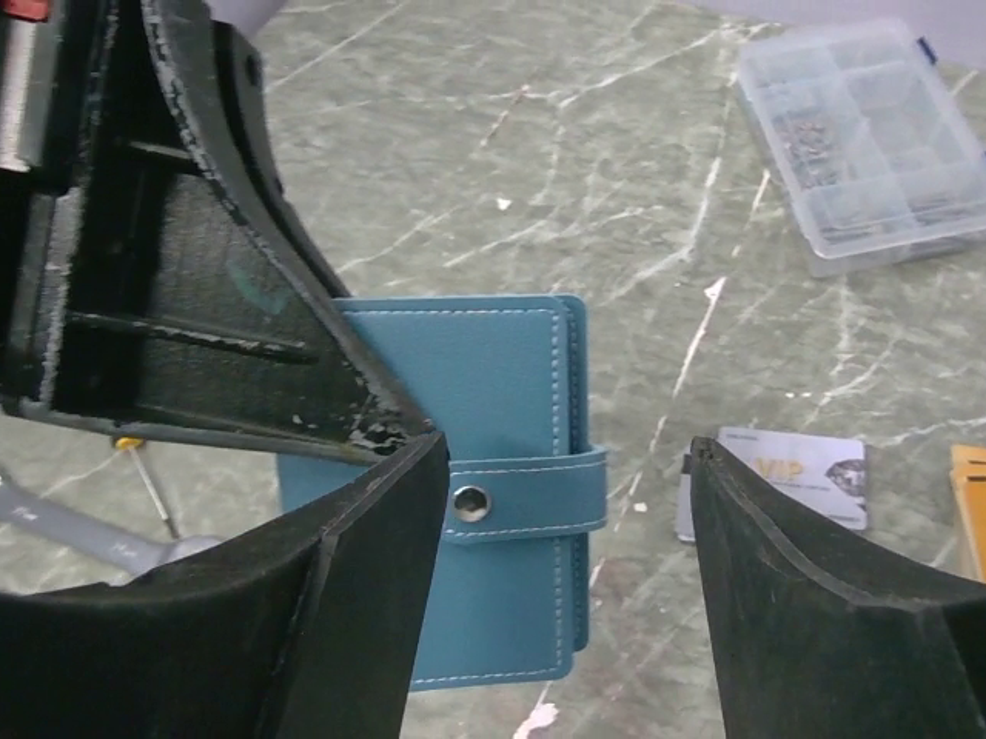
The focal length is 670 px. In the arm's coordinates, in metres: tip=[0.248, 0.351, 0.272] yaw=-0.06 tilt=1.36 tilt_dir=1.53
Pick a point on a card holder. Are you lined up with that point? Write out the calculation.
Card holder: at (484, 354)
Where the gripper would land if lowered straight down: (577, 483)
Error right in the image ≈ -0.022 m
Error up in the image ≈ 0.028 m
Image right, in the arm's axes = (cos(yaw), sin(yaw)) = (cos(-0.06), sin(-0.06)) = (0.998, -0.060)
Image up, in the arm's axes = (-sin(yaw), cos(yaw)) = (0.060, 0.998)
Move = error right · image right + error up · image up = -0.022 · (0.998, -0.060) + 0.028 · (0.060, 0.998) = (-0.020, 0.029) m
New position = tip + move = (0.248, 0.351) + (-0.020, 0.029) = (0.228, 0.380) m
Distance to move = √((-0.020)² + 0.029²) = 0.035 m
Lined up (within 0.02 m)? 0.035 ≥ 0.02, so no
